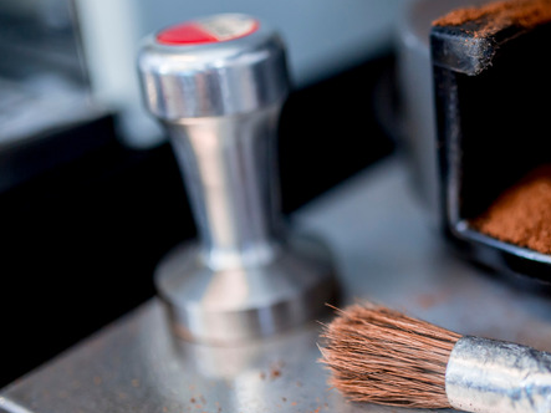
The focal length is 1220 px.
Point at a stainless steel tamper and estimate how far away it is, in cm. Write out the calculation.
Position in the image: (230, 183)
Edge pixels: (205, 19), (253, 337)
Span in the image = √((253 - 205)² + (337 - 19)²) = 322 px
Actual span ≈ 10.3 cm
Depth = focal length · actual span / span in the image = 1220 · 10.3 / 322 = 39.0 cm
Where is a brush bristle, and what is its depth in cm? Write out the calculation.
Position in the image: (387, 357)
Edge pixels: (325, 338), (444, 373)
Span in the image = √((444 - 325)² + (373 - 338)²) = 124 px
Actual span ≈ 3.6 cm
Depth = focal length · actual span / span in the image = 1220 · 3.6 / 124 = 35.4 cm
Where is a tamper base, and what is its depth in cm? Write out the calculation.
Position in the image: (245, 292)
Edge pixels: (163, 301), (336, 281)
Span in the image = √((336 - 163)² + (301 - 281)²) = 174 px
Actual span ≈ 5.7 cm
Depth = focal length · actual span / span in the image = 1220 · 5.7 / 174 = 40.0 cm
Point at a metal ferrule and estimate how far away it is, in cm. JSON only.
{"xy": [542, 387], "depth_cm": 33.0}
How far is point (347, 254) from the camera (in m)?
0.449
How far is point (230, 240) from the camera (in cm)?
39.8
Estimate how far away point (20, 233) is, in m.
0.401
